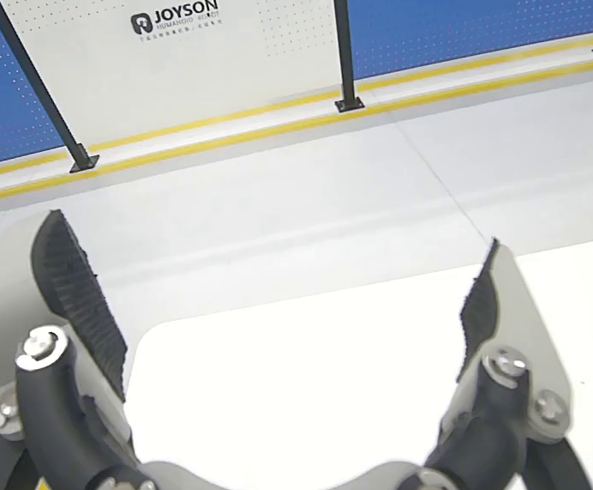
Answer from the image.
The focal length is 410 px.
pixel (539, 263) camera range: 44.7 centimetres
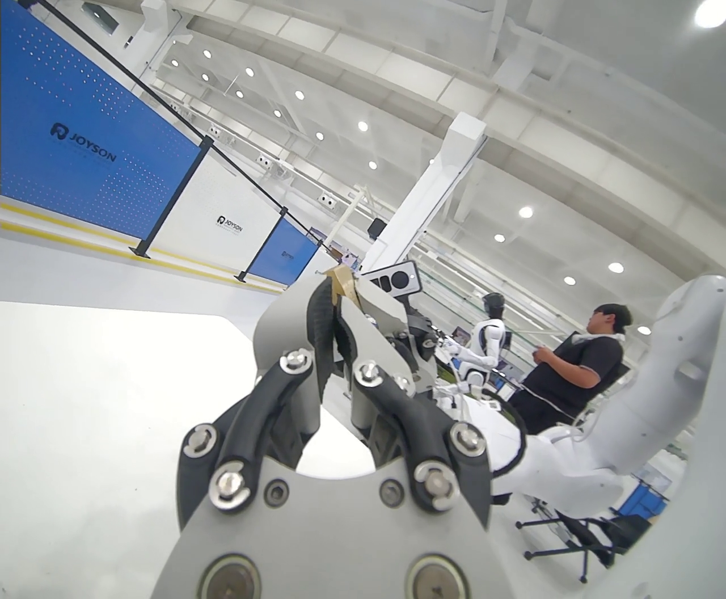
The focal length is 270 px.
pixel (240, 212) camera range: 286.5 centimetres
